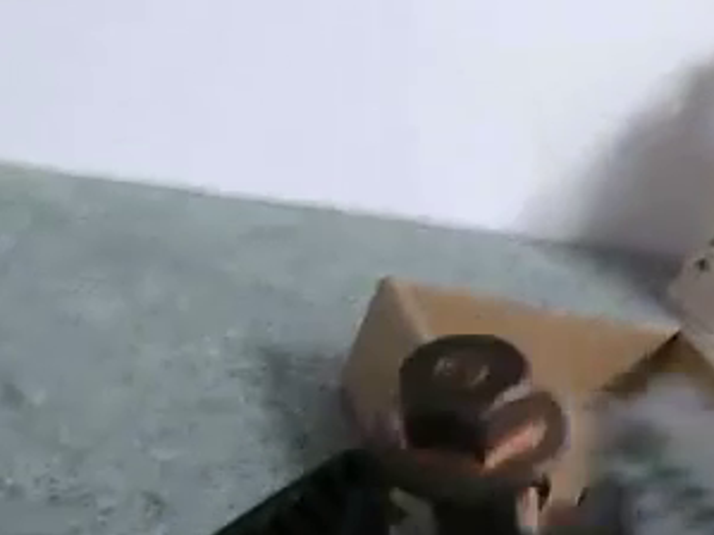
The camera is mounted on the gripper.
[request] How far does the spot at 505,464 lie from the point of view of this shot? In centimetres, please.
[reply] 11.5 centimetres
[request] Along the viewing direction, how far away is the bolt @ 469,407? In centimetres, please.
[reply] 11.3 centimetres
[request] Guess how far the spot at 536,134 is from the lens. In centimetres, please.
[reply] 59.3 centimetres
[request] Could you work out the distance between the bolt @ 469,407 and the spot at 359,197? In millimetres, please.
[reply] 457 millimetres
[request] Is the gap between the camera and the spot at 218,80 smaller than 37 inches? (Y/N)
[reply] Y
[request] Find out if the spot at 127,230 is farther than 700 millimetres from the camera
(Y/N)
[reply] N
